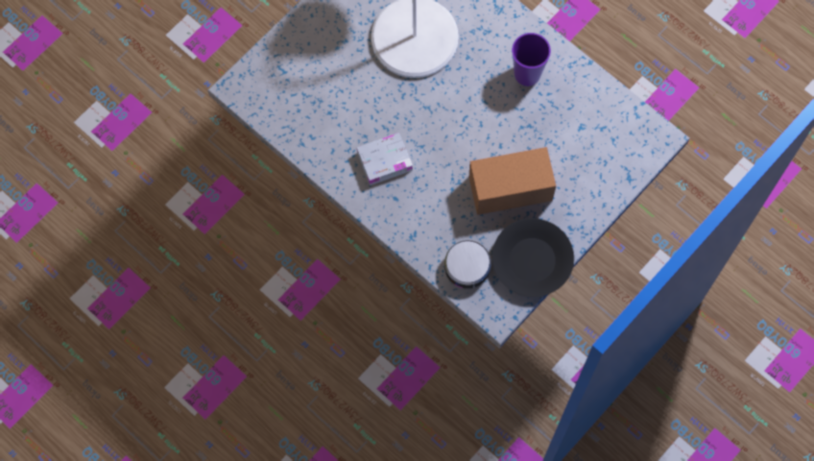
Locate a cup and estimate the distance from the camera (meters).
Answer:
(530,58), 2.952 meters

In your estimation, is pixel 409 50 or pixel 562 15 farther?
pixel 562 15

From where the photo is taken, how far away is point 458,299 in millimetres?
2824

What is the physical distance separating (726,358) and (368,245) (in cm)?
86.5

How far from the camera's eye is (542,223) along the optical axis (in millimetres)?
2848

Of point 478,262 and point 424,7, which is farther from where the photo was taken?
point 424,7

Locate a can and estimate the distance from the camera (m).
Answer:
(467, 264), 2.808 m

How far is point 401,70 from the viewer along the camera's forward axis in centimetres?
294.9

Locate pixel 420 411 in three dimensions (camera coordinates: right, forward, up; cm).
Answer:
(3.2, 348.9, -40.9)

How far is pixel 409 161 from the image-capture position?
287.9cm

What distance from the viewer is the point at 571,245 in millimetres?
2832

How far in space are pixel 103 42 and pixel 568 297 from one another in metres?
1.296

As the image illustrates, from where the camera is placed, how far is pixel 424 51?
2962 millimetres

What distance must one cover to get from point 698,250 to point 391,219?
0.671 m

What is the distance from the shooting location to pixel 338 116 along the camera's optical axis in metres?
2.940

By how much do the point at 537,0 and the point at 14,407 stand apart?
1583mm

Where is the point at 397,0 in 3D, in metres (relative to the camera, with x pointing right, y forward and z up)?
(-0.018, 3.002, 0.448)

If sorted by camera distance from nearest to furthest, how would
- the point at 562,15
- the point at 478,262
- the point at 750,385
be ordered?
the point at 478,262
the point at 750,385
the point at 562,15

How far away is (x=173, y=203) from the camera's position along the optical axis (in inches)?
143.79
